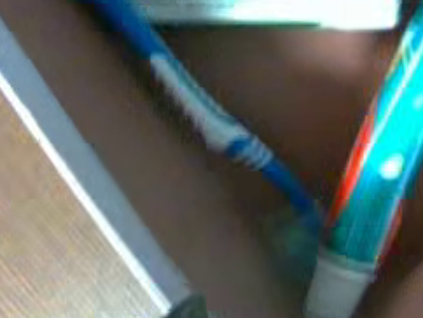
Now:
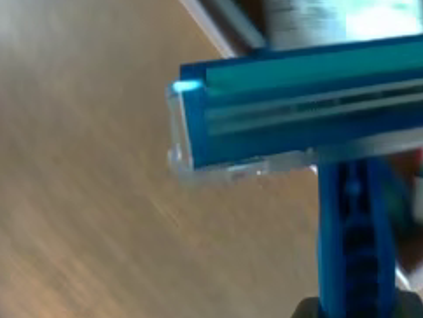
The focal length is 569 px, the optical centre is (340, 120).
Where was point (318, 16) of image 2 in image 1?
out of view
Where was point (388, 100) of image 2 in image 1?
moved
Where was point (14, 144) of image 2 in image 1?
out of view
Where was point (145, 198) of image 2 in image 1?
out of view
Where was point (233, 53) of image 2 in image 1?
out of view
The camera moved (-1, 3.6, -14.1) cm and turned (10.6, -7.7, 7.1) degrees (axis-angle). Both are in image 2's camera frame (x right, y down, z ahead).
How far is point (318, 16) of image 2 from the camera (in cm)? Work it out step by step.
In image 1: out of view, so can't triangulate
Depth ≈ 32.4 cm
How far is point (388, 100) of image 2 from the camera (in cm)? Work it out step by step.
In image 1: it moved, so can't triangulate
Depth ≈ 7.1 cm
